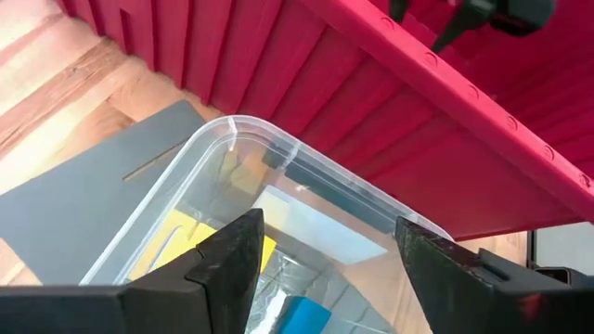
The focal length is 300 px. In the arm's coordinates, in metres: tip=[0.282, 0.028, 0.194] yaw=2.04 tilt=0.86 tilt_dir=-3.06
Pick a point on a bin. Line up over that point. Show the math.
Bin: at (310, 64)
Where the gripper would land: (224, 274)
Offset right in the image ≈ 0.020 m
Offset up in the image ≈ 0.130 m
Image right, in the arm's axes = (cos(yaw), sin(yaw)) = (cos(2.04), sin(2.04)) = (-0.452, 0.892)
Image up, in the arm's axes = (-sin(yaw), cos(yaw)) = (-0.892, -0.452)
Move = offset right · image right + offset up · image up = 0.020 · (-0.452, 0.892) + 0.130 · (-0.892, -0.452) = (-0.125, -0.041) m
Target = tip + move = (0.282, 0.028) + (-0.125, -0.041) = (0.157, -0.013) m
Length of the move = √((-0.125)² + (-0.041)²) = 0.132 m
Lined up before moving (within 0.02 m)? 0.132 ≥ 0.02, so no
